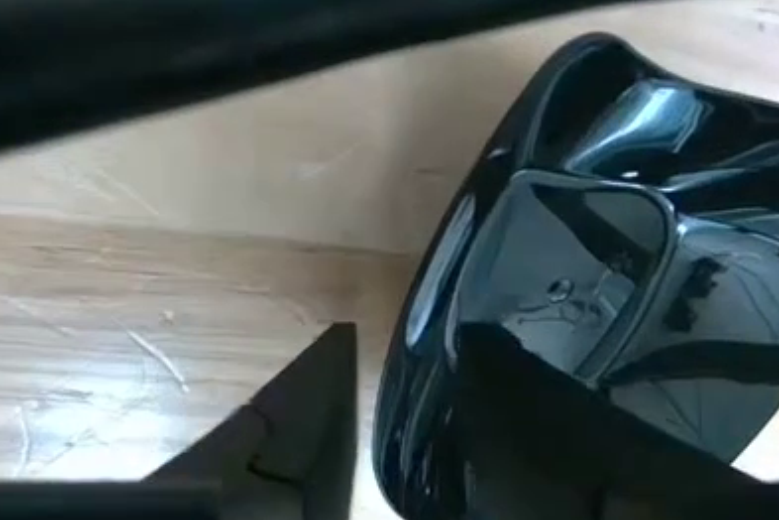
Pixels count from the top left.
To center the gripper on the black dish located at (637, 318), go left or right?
right
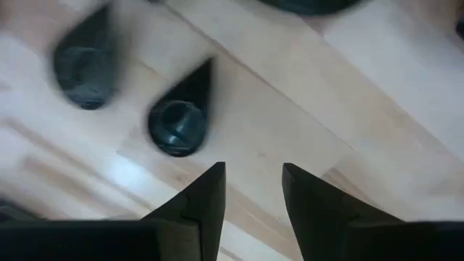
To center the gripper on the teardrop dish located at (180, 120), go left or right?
left
